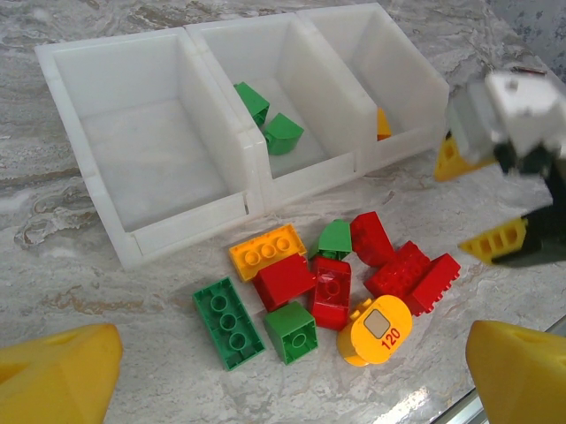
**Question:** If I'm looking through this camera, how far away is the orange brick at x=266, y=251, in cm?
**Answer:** Roughly 31.1 centimeters.

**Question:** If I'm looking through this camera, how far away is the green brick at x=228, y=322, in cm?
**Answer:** Roughly 26.8 centimeters.

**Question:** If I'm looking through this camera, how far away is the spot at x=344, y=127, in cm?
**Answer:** Roughly 34.4 centimeters.

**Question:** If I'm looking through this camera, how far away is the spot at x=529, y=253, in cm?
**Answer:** Roughly 21.7 centimeters.

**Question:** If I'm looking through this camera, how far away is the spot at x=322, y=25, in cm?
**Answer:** Roughly 38.2 centimeters.

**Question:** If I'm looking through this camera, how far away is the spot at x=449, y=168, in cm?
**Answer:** Roughly 28.6 centimeters.

